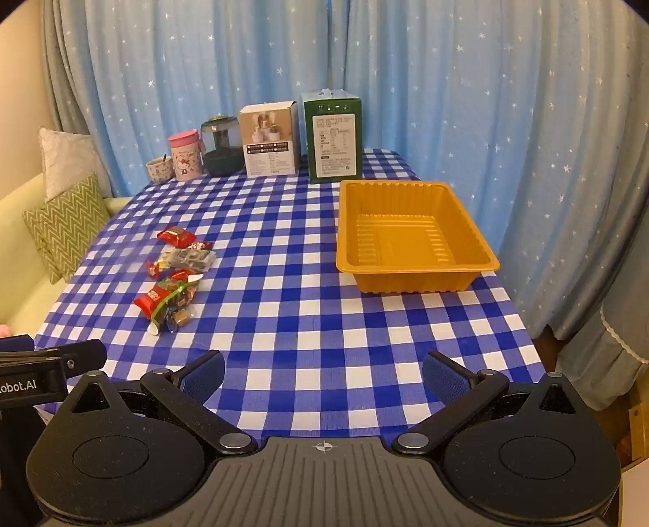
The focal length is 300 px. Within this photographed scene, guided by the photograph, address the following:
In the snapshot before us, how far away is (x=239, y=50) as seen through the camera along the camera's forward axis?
30.22 inches

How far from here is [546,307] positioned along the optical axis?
40.91 inches

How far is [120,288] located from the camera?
44.9cm

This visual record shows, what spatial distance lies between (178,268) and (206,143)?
1.499 feet

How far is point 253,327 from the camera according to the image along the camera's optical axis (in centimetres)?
37.9

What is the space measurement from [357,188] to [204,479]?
55.3cm

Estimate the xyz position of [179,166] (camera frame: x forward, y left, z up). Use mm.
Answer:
(770, 413, 330)

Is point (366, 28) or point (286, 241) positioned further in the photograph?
point (366, 28)

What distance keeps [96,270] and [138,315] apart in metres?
0.213

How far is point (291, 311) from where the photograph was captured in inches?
15.71

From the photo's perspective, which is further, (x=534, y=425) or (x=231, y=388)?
(x=231, y=388)

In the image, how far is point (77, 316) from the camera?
39.8 cm

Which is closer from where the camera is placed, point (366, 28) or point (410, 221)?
point (410, 221)

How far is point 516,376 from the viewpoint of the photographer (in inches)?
11.54

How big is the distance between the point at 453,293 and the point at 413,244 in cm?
12.7

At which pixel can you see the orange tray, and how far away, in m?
[410,239], 0.509 m

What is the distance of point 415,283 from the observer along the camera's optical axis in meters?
0.388

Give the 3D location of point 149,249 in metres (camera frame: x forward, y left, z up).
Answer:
(0.530, 0.340, 0.060)
